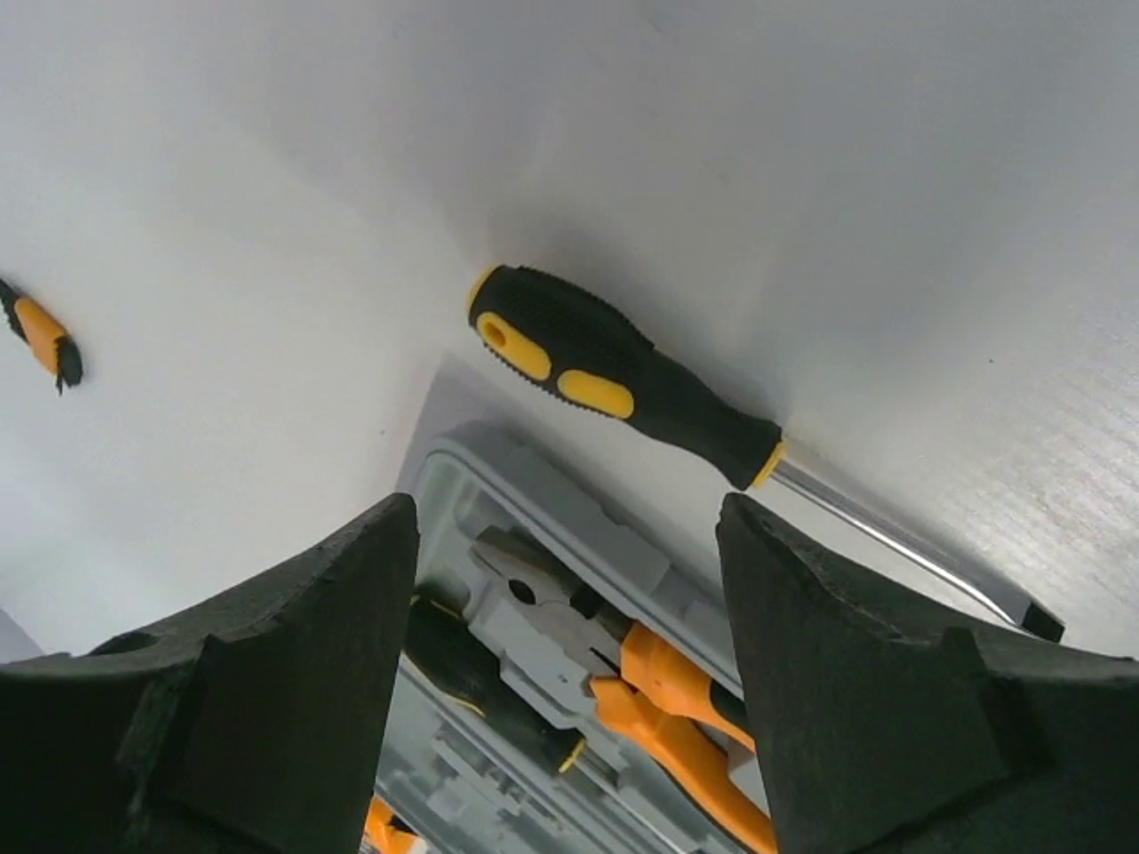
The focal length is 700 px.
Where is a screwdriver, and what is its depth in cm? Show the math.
Location: (543, 324)
Edge pixels: (475, 286), (1060, 637)
Span in the image = sqrt((1060 - 475)^2 + (637 - 286)^2) = 682 px
True span: about 15.6 cm
Distance = focal length * true span / span in the image = 700 * 15.6 / 682 = 16.0 cm
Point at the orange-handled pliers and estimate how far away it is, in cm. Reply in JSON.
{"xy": [650, 692], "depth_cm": 19.9}
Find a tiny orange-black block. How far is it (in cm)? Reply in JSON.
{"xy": [54, 347], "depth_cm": 34.2}
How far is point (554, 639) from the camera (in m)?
0.218
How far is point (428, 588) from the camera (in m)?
0.263
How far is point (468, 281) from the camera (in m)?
0.197
